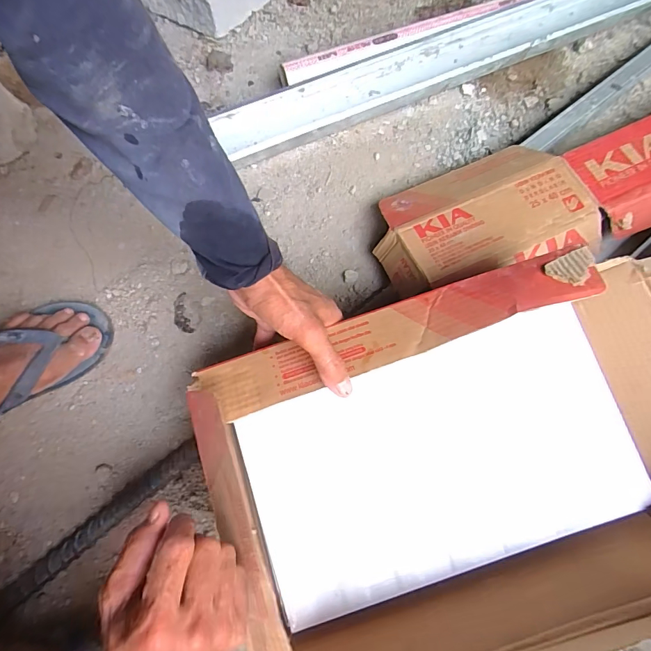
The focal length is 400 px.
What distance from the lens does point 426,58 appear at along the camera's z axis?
0.64m

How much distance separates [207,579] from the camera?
269 mm

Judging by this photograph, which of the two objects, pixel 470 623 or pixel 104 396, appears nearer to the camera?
pixel 470 623

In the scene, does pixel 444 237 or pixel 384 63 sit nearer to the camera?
pixel 444 237

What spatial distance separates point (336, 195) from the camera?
0.58 meters

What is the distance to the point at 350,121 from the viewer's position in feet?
1.96

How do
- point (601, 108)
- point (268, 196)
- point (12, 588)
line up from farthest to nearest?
point (601, 108) → point (268, 196) → point (12, 588)

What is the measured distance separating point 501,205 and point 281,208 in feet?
0.98

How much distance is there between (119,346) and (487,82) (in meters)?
0.71

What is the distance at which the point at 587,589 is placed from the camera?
1.194 feet

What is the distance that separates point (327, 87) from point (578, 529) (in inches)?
25.81

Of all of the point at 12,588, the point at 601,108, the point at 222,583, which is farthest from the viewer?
the point at 601,108

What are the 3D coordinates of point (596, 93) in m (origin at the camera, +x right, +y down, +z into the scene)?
(0.425, -0.364, 0.622)

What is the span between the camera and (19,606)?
0.41 meters

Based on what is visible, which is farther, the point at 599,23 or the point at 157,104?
the point at 599,23

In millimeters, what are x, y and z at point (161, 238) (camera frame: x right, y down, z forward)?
(-230, -121, 555)

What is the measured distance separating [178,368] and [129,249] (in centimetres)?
19.2

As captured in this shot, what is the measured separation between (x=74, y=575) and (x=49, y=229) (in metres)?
0.44

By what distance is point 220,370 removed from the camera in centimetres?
37.4

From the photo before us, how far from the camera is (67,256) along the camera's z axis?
547mm

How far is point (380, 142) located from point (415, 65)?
15.1 centimetres

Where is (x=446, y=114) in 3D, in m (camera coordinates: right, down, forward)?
(0.195, -0.341, 0.640)

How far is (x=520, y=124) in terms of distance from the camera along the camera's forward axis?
0.64 m
